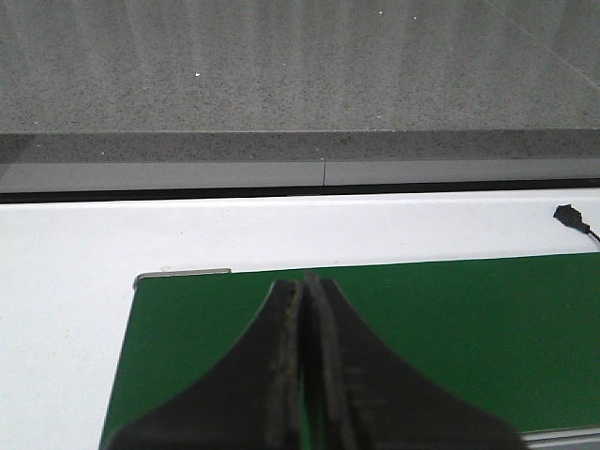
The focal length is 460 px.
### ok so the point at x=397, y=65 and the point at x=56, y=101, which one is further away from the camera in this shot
point at x=397, y=65

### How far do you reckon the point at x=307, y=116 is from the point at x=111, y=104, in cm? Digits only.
23.6

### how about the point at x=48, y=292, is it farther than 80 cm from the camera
Nope.

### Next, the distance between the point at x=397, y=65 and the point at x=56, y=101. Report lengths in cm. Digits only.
45.7

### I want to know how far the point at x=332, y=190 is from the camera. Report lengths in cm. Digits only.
59.3

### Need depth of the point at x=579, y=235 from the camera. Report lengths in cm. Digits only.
53.9

